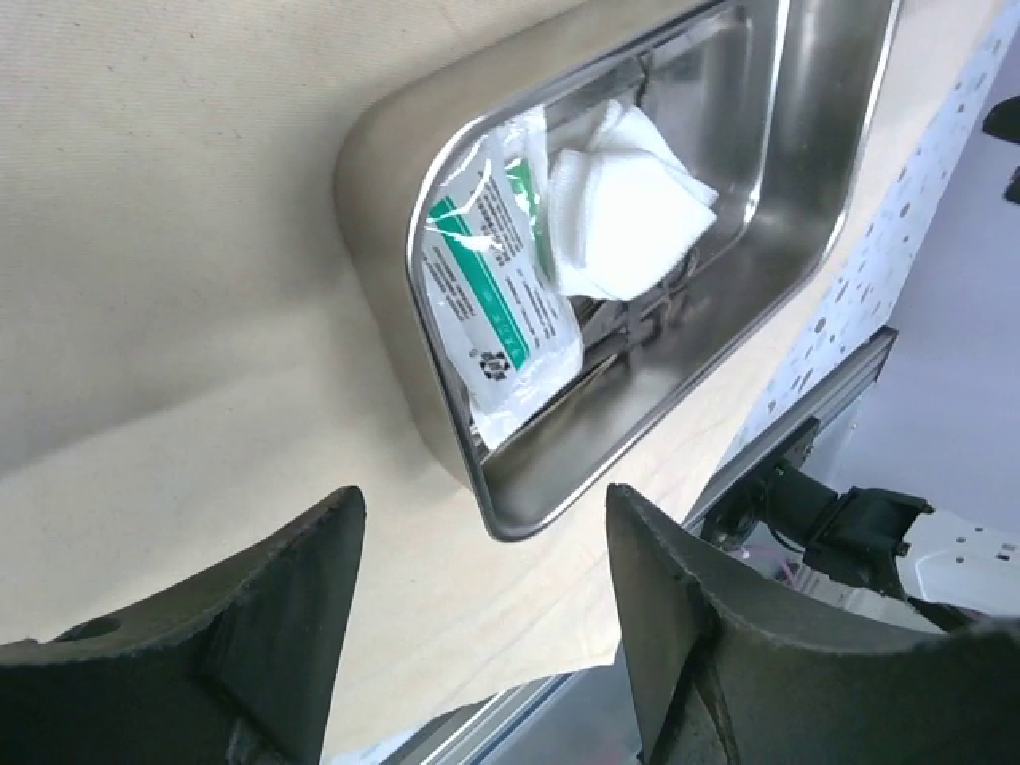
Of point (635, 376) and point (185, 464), point (635, 376) is higher.
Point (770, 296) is 0.040 meters above the work surface.
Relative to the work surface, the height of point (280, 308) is 0.000 meters.
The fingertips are 0.071 meters off the work surface.
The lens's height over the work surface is 0.151 meters.
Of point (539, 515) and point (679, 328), point (679, 328) is lower.
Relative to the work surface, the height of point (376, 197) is 0.027 meters.
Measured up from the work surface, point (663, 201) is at 0.025 meters.
